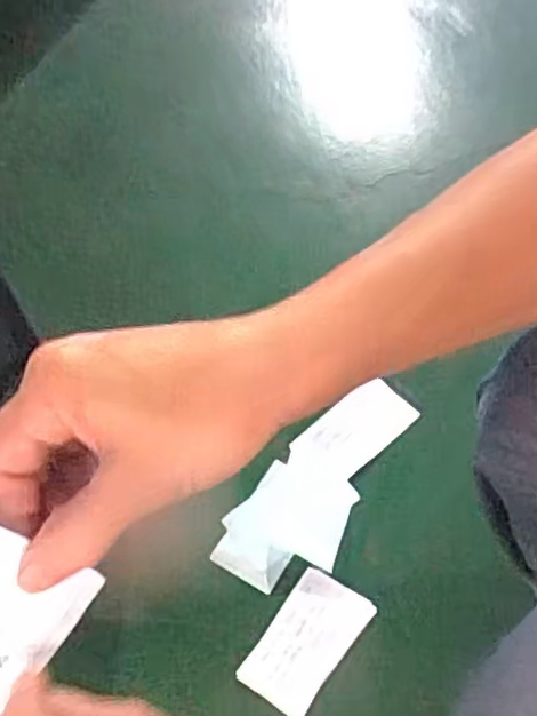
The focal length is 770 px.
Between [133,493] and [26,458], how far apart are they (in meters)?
0.040

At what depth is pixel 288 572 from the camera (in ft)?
2.018

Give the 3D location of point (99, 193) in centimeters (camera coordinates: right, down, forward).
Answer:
(-20.7, -19.4, 99.3)

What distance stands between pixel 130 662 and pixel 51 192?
605mm

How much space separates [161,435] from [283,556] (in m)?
0.407

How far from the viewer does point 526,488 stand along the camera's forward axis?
0.966 feet

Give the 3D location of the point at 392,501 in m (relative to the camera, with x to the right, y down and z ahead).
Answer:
(0.101, 0.119, 0.613)

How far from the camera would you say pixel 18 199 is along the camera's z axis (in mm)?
958

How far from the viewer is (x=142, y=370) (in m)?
0.236

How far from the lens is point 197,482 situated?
0.791 ft

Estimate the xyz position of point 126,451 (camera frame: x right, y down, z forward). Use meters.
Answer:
(-0.044, 0.030, 0.235)

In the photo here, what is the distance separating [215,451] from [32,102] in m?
0.831

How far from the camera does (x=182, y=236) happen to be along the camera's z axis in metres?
1.043

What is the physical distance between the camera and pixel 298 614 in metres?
0.590

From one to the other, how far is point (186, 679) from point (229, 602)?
0.071 metres

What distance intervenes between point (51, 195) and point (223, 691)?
2.118ft

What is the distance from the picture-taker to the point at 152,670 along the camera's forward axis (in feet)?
1.851

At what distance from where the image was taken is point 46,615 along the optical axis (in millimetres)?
259
